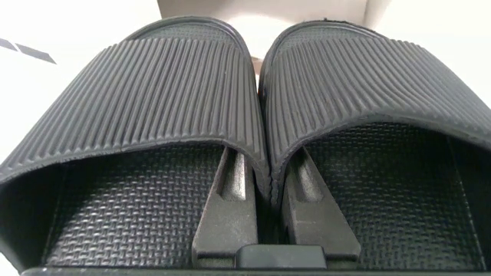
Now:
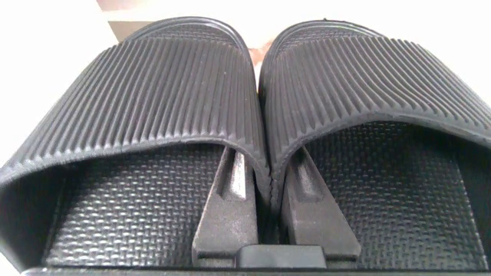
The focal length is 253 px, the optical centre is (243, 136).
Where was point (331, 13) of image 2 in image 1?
hidden
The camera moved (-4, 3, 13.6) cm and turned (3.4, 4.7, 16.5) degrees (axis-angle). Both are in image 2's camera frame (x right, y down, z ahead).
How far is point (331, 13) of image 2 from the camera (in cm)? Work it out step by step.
In image 1: hidden, so can't triangulate
Depth: about 29.7 cm
